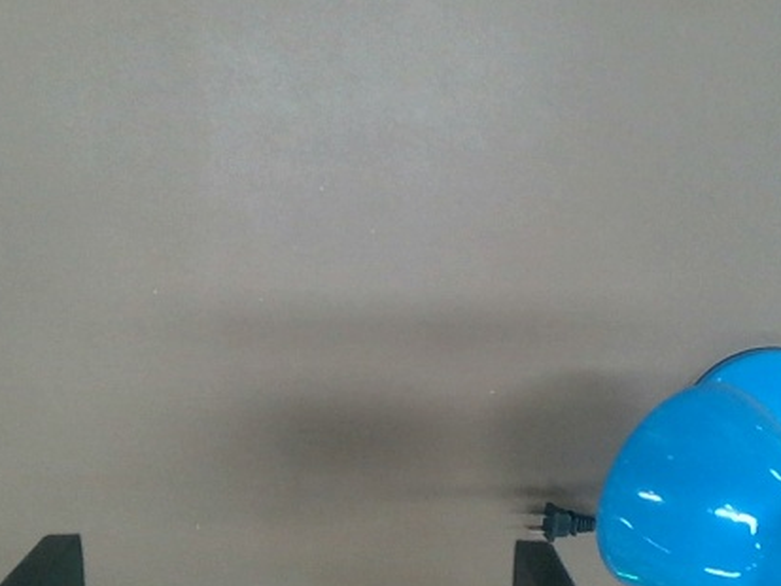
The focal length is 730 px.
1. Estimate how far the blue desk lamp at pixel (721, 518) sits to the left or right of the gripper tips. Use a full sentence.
The lateral shift required before the jaws line up with the blue desk lamp at pixel (721, 518) is 18 centimetres right.
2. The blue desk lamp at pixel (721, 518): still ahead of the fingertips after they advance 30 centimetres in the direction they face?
no
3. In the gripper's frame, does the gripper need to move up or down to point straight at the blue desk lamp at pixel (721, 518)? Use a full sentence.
In gripper coordinates, pointing straight at the blue desk lamp at pixel (721, 518) requires the gripper to move down.
